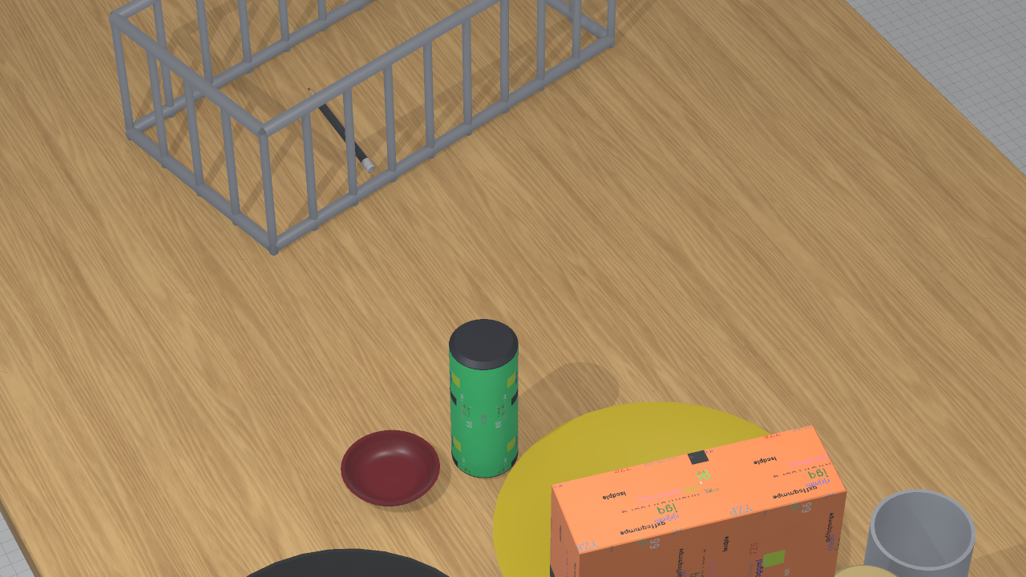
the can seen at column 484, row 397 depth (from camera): 1.90 m
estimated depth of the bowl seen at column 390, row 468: 1.98 m
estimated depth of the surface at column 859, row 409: 2.03 m
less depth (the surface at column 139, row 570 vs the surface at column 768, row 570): The surface at column 768, row 570
